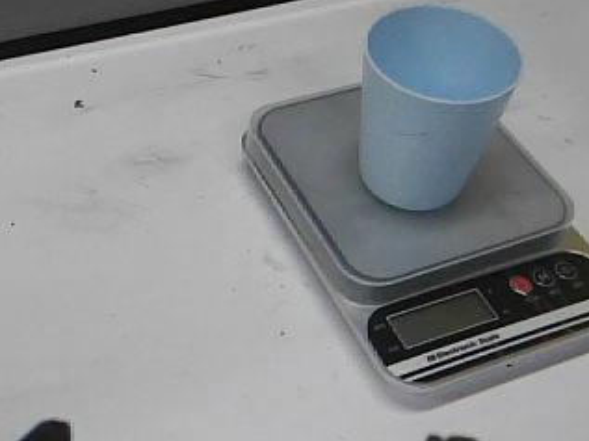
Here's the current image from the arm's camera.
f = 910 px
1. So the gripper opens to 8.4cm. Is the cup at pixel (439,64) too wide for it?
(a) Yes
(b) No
(b) No
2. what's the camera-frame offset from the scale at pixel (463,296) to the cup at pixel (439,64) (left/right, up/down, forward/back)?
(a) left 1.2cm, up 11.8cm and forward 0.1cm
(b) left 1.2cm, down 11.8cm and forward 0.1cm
(a) left 1.2cm, up 11.8cm and forward 0.1cm
